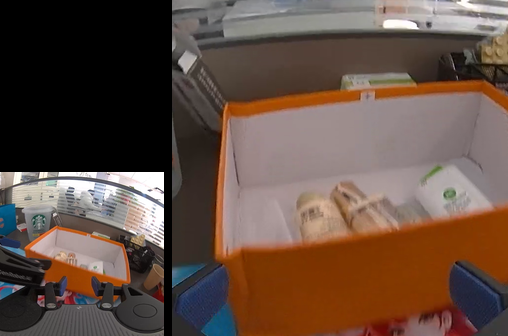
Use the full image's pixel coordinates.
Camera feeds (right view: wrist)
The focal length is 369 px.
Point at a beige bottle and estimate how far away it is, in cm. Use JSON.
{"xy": [320, 213], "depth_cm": 31.0}
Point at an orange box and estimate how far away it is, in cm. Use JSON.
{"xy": [389, 280], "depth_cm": 22.4}
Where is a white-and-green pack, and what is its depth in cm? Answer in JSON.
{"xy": [453, 191], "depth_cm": 34.4}
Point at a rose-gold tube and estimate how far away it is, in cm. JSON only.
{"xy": [362, 206], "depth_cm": 31.5}
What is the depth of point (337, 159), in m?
0.404
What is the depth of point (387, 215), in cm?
31.3
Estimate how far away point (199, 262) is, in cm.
31.4
